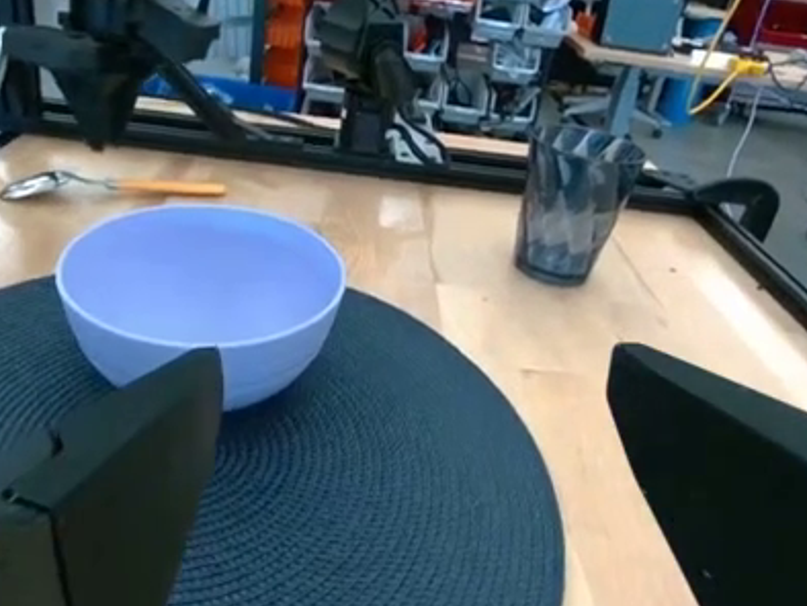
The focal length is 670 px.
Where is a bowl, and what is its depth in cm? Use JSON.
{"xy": [185, 277], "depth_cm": 41.1}
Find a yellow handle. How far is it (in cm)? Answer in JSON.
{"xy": [130, 185], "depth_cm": 60.2}
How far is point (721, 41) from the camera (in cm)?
237.6
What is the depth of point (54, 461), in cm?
6.7
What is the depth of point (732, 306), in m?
0.55
